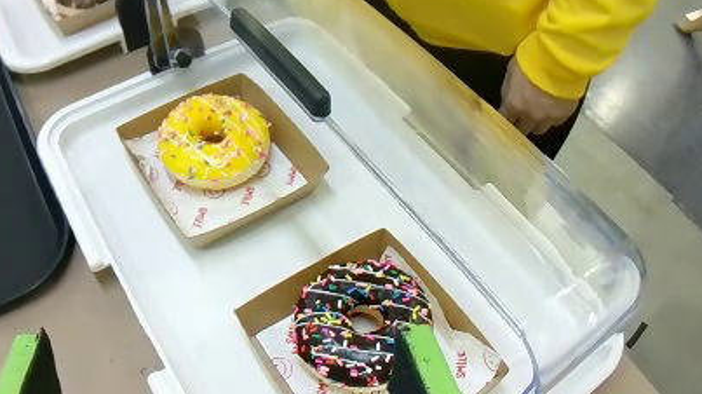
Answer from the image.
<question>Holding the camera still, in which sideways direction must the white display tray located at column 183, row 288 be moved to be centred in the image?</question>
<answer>right</answer>
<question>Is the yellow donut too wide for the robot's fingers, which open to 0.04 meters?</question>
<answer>yes</answer>
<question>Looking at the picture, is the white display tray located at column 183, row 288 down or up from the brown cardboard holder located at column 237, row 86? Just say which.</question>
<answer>down</answer>
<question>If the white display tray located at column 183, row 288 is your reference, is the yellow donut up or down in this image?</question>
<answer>up</answer>
